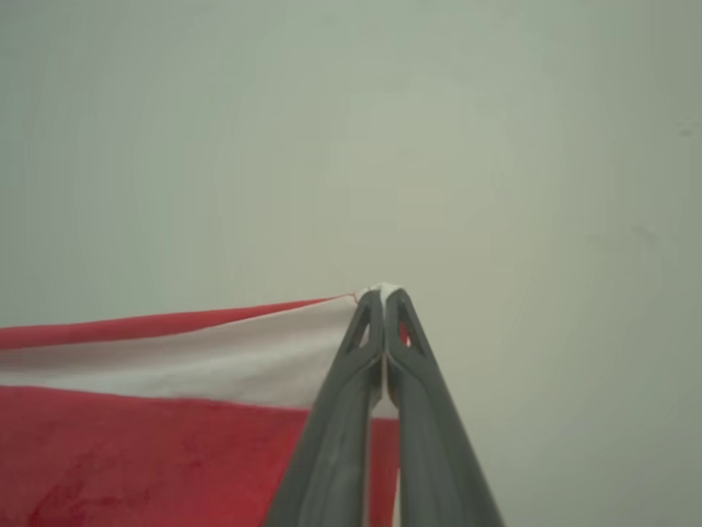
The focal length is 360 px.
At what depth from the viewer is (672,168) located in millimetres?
390

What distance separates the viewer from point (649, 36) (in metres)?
0.415

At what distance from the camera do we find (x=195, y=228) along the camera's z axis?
0.565 meters

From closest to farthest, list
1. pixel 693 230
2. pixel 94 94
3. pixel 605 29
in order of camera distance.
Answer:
pixel 693 230, pixel 605 29, pixel 94 94

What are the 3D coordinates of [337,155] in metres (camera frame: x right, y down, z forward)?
(-0.016, -0.149, 0.516)

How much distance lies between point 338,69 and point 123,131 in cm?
33.9

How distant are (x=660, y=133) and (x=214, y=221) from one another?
0.605 metres

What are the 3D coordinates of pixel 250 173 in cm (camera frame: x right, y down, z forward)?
(-14.0, -12.7, 54.7)

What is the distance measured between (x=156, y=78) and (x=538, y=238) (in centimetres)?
59.6

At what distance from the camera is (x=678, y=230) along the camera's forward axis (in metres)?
0.381

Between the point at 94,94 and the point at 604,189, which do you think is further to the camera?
the point at 94,94

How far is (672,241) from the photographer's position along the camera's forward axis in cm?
38.3

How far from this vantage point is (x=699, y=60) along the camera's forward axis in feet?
1.283

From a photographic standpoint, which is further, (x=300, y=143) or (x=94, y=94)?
(x=94, y=94)

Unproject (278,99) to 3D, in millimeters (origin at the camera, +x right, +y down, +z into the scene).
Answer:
(-98, -230, 541)

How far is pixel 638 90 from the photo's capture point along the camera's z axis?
412 mm

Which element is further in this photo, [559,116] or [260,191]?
[260,191]

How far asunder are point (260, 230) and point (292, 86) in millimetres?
209

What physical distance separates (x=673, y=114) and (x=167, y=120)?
686 mm

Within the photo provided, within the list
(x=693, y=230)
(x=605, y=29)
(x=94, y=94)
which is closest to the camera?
(x=693, y=230)

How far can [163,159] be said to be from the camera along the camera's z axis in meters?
0.578

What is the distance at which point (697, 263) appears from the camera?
372 millimetres

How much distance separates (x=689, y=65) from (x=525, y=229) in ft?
0.928
